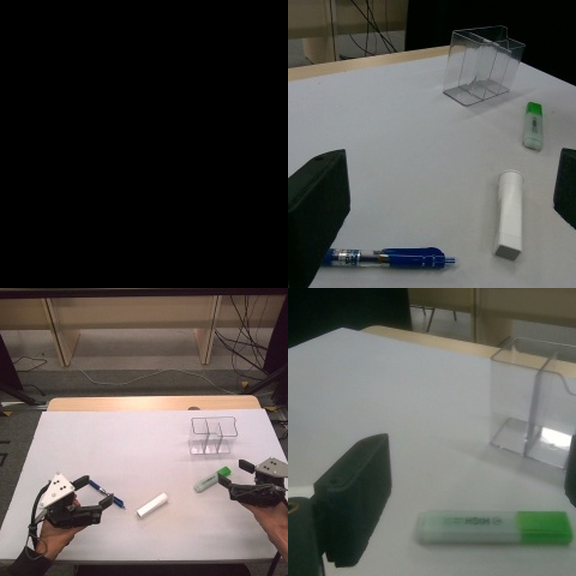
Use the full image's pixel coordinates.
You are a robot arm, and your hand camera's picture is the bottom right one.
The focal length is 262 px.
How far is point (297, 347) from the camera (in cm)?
55.5
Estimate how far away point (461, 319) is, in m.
2.663
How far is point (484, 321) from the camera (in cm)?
184.1
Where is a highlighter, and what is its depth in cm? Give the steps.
Location: (494, 526)
Endpoints: (494, 543), (494, 512)
Apparent size = 543 − 512 = 31 px
Real size ≈ 2.3 cm
Distance = focal length × real size / apparent size = 262 × 2.3 / 31 = 19.4 cm
